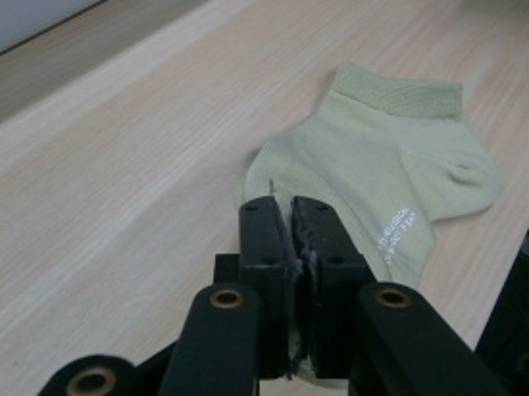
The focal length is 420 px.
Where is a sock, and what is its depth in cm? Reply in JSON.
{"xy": [383, 156], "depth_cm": 20.3}
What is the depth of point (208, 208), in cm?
17.7
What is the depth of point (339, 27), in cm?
25.1
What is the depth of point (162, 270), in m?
0.161
